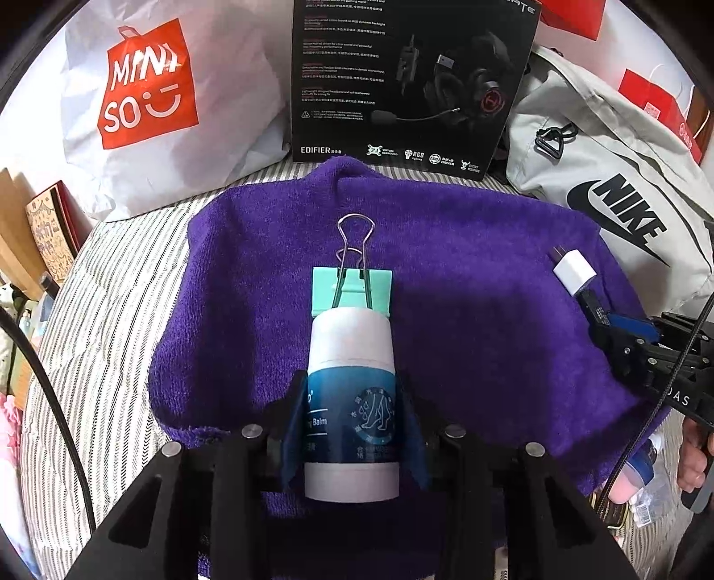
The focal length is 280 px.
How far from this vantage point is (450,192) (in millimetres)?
174

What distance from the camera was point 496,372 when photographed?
135 millimetres

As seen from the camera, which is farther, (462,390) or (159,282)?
(159,282)

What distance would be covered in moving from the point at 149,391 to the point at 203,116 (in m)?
0.173

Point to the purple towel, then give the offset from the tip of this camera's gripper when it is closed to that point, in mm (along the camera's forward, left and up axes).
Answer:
[469, 335], offset (16, -66, 20)

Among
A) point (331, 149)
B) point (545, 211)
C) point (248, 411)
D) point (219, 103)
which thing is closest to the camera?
point (248, 411)

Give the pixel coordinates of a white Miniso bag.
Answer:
[147, 89]

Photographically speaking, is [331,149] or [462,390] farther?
[331,149]

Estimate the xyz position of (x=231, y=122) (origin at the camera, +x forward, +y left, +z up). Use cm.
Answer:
(15.8, 9.2, 14.3)

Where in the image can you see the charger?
[574,271]

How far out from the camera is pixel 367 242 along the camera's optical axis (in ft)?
0.575

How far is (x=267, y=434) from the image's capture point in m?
0.073

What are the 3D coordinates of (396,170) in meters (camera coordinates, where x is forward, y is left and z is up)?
(0.247, -0.043, 0.139)

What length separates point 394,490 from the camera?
0.079 m

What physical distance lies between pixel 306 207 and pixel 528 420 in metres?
0.180

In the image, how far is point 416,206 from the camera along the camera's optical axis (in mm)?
176

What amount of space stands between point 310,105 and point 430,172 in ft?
0.455

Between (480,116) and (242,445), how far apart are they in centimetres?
29.8

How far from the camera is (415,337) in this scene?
143 mm

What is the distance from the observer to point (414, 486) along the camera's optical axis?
0.335 feet

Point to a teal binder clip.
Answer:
[353, 290]

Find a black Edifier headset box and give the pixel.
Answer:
[411, 80]
